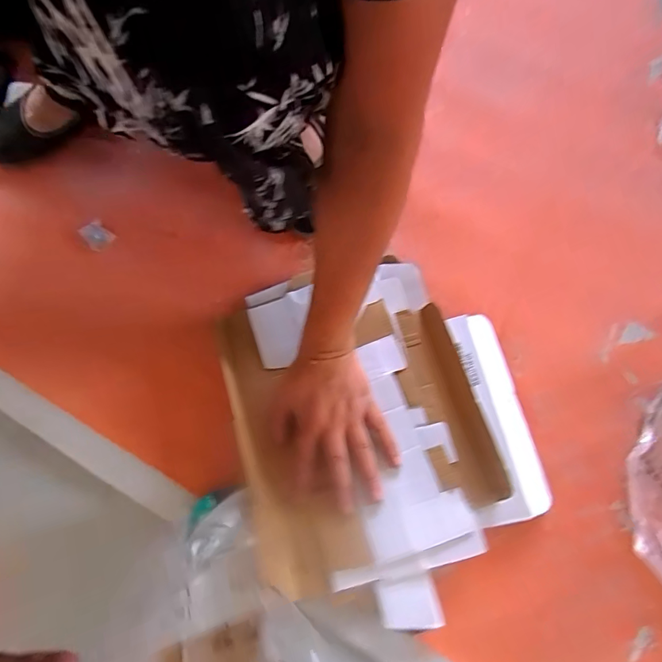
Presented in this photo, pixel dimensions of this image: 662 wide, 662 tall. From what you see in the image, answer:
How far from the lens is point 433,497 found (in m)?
0.431

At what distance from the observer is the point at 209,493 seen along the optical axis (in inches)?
18.56

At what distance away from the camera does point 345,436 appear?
44.5 centimetres

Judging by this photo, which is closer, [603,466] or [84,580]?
[603,466]

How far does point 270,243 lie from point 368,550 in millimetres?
371

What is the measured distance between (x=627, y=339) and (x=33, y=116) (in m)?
0.797

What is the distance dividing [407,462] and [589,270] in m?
0.344

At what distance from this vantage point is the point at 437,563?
0.412 meters

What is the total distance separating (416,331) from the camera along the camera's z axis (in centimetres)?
49.5

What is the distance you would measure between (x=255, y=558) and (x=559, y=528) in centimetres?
31.4

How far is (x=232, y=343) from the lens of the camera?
50.9 cm

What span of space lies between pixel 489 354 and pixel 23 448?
1.811ft

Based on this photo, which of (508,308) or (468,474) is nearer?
(468,474)

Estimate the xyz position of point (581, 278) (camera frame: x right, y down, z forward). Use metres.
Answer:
(0.316, -0.066, 0.546)

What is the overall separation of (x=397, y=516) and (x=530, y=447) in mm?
158

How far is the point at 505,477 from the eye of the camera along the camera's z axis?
423 millimetres

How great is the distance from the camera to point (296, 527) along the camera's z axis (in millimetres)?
440

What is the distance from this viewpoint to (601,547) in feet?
1.439

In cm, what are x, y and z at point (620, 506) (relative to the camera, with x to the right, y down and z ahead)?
(29.6, 18.0, 44.4)

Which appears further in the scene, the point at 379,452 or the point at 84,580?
the point at 84,580

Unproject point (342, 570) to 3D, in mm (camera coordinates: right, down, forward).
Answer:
(11, 233, 421)
